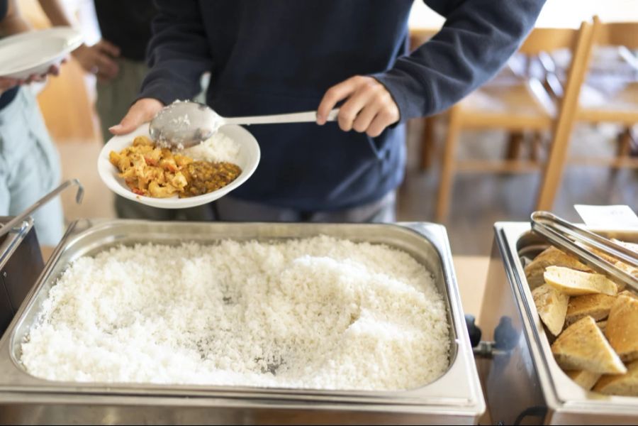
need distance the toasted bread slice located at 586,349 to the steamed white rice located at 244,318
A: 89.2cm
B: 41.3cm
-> B: 41.3cm
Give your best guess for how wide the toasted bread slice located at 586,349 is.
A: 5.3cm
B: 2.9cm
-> A: 5.3cm
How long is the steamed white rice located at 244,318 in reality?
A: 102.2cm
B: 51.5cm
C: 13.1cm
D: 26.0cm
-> B: 51.5cm
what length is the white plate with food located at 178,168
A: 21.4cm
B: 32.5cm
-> A: 21.4cm
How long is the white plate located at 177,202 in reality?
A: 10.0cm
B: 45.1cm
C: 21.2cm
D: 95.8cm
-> C: 21.2cm
